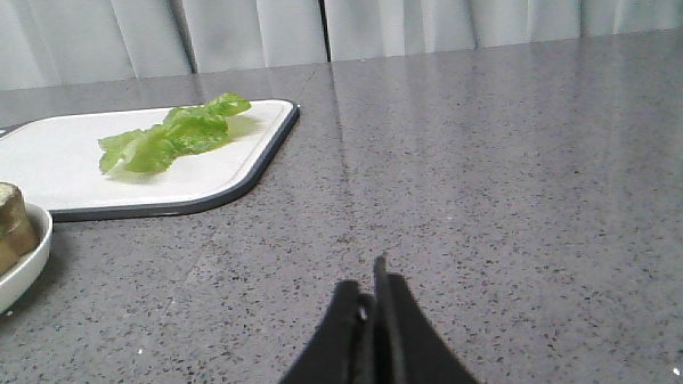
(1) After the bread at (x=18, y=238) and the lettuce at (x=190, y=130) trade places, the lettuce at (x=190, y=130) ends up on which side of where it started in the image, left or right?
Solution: left
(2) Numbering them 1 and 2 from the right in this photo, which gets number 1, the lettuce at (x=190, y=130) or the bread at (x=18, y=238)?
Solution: the lettuce
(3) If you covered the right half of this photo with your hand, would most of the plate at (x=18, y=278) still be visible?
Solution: yes
